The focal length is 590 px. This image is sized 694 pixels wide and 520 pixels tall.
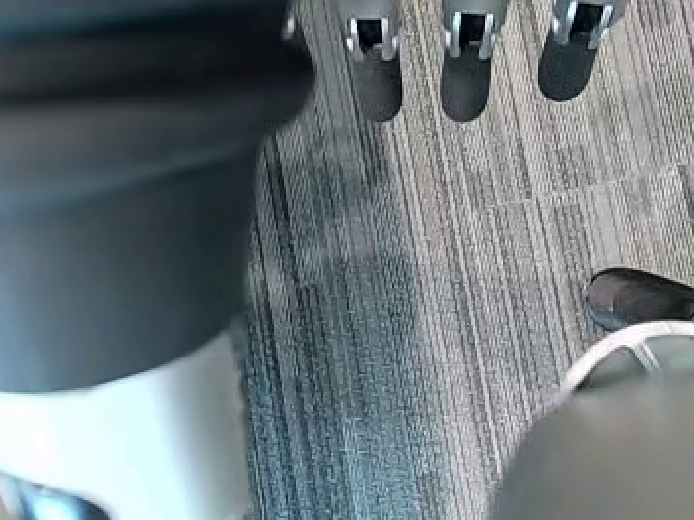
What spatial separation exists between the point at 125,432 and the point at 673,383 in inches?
6.37

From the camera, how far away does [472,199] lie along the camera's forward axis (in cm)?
58.9

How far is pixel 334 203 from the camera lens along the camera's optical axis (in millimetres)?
635

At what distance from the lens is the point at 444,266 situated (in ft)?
1.96

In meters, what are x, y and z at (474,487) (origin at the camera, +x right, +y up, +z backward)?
(0.128, -0.228, -0.587)

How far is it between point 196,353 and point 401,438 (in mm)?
575

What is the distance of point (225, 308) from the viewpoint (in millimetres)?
70

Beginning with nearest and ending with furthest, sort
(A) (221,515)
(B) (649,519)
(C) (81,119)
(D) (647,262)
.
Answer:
(C) (81,119)
(A) (221,515)
(B) (649,519)
(D) (647,262)

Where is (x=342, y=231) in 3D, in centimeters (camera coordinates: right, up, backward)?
(-0.4, 3.0, -63.2)

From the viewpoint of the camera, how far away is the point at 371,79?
173mm

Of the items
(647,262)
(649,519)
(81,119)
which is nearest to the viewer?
(81,119)

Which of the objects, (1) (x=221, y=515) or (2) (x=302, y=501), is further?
(2) (x=302, y=501)

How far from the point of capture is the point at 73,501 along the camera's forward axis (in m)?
0.07

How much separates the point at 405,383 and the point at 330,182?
225 millimetres

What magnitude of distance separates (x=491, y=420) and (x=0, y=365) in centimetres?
57.2

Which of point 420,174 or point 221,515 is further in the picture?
point 420,174

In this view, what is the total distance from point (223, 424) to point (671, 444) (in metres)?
0.12

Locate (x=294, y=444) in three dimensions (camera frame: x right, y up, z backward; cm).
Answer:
(-5.4, -19.6, -64.7)

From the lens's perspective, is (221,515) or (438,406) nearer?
(221,515)

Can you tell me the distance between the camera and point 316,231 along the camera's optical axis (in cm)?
64.1

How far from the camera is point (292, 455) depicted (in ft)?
2.12

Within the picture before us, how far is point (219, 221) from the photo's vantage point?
6.5 centimetres

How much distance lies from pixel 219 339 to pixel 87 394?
0.01m
